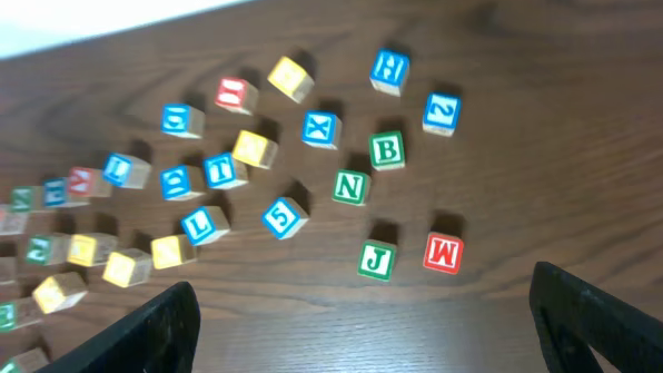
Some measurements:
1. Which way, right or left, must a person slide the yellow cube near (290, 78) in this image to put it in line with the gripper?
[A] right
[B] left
[A] right
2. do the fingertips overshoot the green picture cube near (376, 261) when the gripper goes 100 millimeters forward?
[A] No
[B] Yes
[A] No
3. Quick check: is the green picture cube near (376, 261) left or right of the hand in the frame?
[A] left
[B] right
[B] right
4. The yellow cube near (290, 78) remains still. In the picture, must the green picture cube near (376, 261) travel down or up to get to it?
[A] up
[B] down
[A] up
